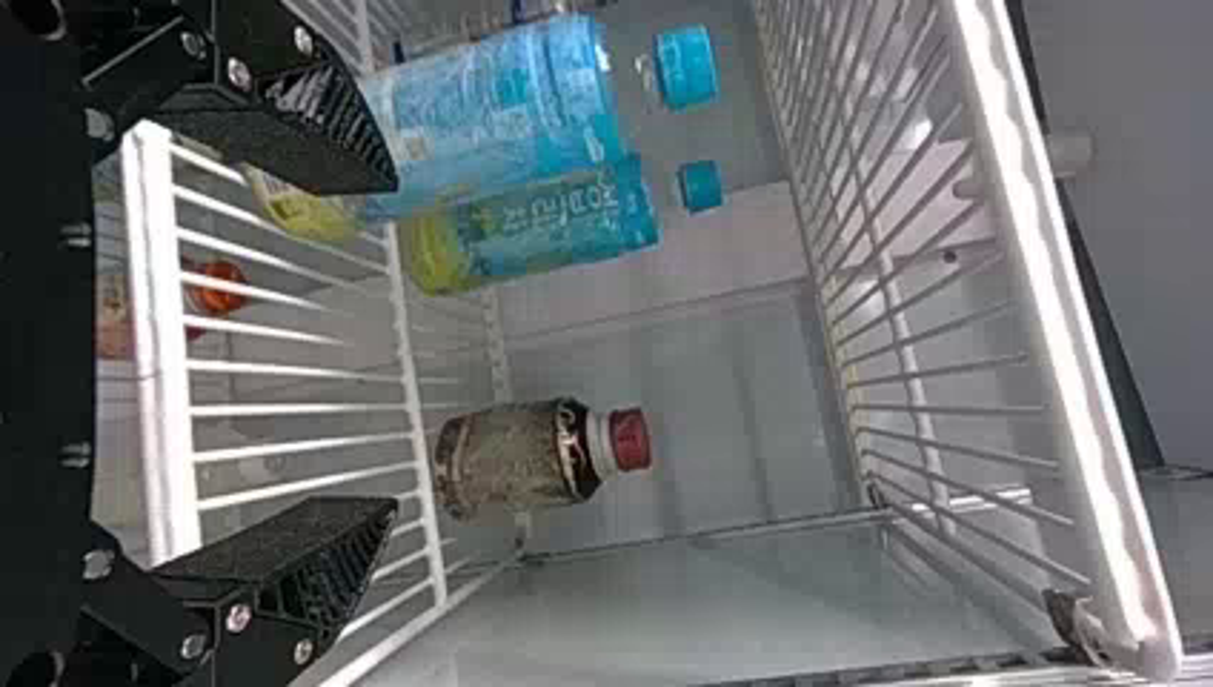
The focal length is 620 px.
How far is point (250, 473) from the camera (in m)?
0.438
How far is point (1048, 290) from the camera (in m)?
0.167
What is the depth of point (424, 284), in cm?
40.3
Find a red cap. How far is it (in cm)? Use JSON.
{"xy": [630, 427], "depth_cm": 36.8}
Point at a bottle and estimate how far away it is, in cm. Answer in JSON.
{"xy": [527, 456], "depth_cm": 36.2}
